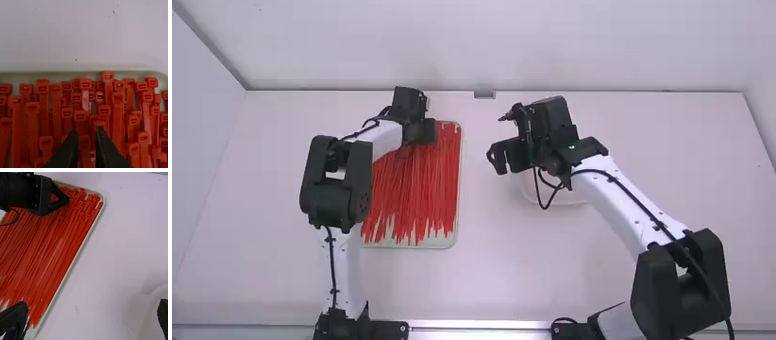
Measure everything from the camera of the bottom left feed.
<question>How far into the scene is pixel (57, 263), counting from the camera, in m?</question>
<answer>0.31 m.</answer>
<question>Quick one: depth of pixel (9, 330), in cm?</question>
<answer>Pixel (9, 330) sits about 8 cm away.</answer>
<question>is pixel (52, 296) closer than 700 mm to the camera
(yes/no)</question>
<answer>Yes.</answer>
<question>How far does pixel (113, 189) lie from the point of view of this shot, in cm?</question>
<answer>Depth: 33 cm.</answer>
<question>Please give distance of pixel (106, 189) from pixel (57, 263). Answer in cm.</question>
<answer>That's roughly 21 cm.</answer>
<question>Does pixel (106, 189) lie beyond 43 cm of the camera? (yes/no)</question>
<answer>No.</answer>
